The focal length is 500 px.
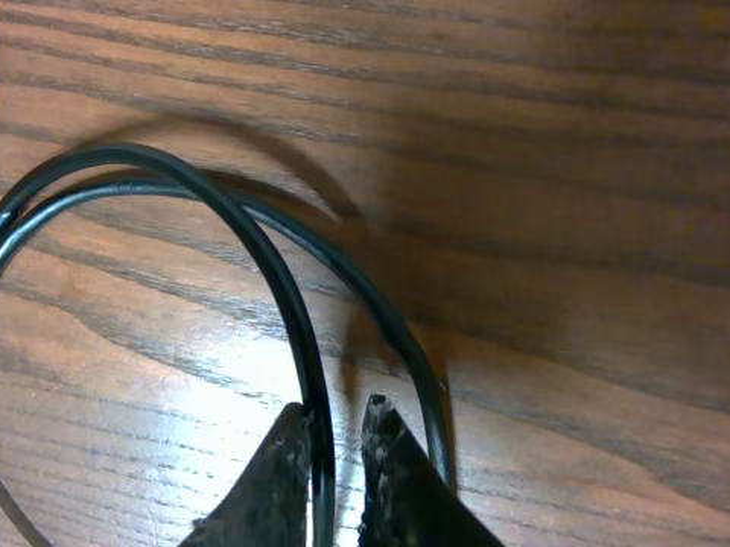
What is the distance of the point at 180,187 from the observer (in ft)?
0.362

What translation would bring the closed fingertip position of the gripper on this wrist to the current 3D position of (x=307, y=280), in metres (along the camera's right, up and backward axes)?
(-0.005, 0.033, -0.019)

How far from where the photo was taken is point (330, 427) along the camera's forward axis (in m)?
0.111

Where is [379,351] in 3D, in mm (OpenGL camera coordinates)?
(3, -18, -114)

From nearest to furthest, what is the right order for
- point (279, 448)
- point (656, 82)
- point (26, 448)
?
point (279, 448) → point (656, 82) → point (26, 448)

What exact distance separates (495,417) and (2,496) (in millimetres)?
135

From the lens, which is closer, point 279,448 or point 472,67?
point 279,448

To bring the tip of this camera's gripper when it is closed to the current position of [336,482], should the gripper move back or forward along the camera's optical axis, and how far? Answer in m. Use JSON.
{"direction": "forward", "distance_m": 0.024}

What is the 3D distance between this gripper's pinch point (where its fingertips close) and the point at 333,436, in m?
0.023

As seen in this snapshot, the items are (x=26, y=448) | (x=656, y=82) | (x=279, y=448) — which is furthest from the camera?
(x=26, y=448)

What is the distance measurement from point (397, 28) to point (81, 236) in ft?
0.293

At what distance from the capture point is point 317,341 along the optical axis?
0.376ft

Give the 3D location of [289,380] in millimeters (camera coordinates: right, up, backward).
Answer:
(-18, -26, -117)

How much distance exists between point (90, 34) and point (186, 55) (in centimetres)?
2.5

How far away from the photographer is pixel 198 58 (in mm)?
109

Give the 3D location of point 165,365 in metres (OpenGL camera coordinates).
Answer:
(-0.050, -0.023, -0.120)

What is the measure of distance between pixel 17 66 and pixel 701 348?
168 mm

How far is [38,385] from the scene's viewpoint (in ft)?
0.406

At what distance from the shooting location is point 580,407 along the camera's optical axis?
0.364 ft

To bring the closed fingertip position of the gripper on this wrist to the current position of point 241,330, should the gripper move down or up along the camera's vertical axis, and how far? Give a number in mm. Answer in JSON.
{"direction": "up", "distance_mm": 21}

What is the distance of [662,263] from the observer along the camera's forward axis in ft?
0.346

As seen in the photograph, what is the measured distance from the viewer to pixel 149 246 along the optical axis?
4.56 inches

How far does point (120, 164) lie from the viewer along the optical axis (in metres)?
0.113

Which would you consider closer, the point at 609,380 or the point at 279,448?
the point at 279,448

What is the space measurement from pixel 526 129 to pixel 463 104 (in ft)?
0.046

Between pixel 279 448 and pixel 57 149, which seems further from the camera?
pixel 57 149

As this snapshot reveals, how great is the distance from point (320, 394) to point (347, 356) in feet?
0.037
